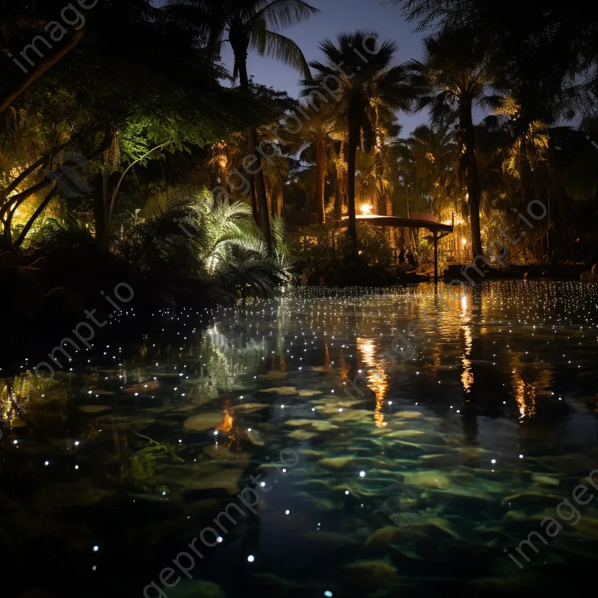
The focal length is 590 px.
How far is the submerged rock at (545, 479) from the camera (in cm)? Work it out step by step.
Edges: (531, 477), (559, 481)
Real size ≈ 17.2 cm
Size in the image = sqrt((559 - 531)^2 + (481 - 477)^2) = 28 px
Depth = focal length * real size / size in the image = 590 * 17.2 / 28 = 362.4 cm
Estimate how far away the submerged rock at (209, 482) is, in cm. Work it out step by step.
Edges: (185, 482), (238, 482)
Real size ≈ 32.2 cm
Size in the image = 238 - 185 = 53 px
Depth = focal length * real size / size in the image = 590 * 32.2 / 53 = 358.5 cm
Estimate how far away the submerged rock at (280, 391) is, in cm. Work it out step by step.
Edges: (258, 391), (297, 391)
Real size ≈ 39.5 cm
Size in the image = 297 - 258 = 39 px
Depth = focal length * real size / size in the image = 590 * 39.5 / 39 = 597.6 cm
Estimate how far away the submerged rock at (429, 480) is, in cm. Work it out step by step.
Edges: (403, 479), (449, 480)
Real size ≈ 28.2 cm
Size in the image = sqrt((449 - 403)^2 + (480 - 479)^2) = 46 px
Depth = focal length * real size / size in the image = 590 * 28.2 / 46 = 361.7 cm
